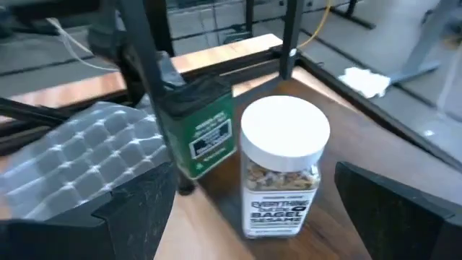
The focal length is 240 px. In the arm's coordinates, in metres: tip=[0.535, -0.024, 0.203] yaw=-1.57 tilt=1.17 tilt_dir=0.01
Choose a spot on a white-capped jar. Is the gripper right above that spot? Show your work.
White-capped jar: at (284, 166)
Going straight down, the gripper lands at: (255, 207)
Gap right in the picture ~ 0.013 m
Gap up in the picture ~ 0.003 m
Picture right, in the arm's axes = (cos(yaw), sin(yaw)) = (cos(-1.57), sin(-1.57)) = (0.001, -1.000)
Picture up, in the arm's axes = (-sin(yaw), cos(yaw)) = (1.000, 0.001)
Move = gap right * picture right + gap up * picture up = 0.013 * (0.001, -1.000) + 0.003 * (1.000, 0.001) = (0.003, -0.013) m
Target = tip + move = (0.535, -0.024) + (0.003, -0.013) = (0.538, -0.037) m
Distance to move = sqrt(0.003**2 + (-0.013)**2) = 0.013 m
Lined up (within 0.02 m)? 0.013 < 0.02, so yes
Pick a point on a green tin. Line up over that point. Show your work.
Green tin: at (206, 130)
Going straight down, the gripper lands at: (255, 207)
Gap right in the picture ~ -0.035 m
Gap up in the picture ~ 0.075 m
Picture right, in the arm's axes = (cos(yaw), sin(yaw)) = (cos(-1.57), sin(-1.57)) = (0.001, -1.000)
Picture up, in the arm's axes = (-sin(yaw), cos(yaw)) = (1.000, 0.001)
Move = gap right * picture right + gap up * picture up = -0.035 * (0.001, -1.000) + 0.075 * (1.000, 0.001) = (0.075, 0.035) m
Target = tip + move = (0.535, -0.024) + (0.075, 0.035) = (0.610, 0.011) m
Distance to move = sqrt(0.075**2 + 0.035**2) = 0.083 m
Already lined up (within 0.02 m)? 0.083 >= 0.02, so no
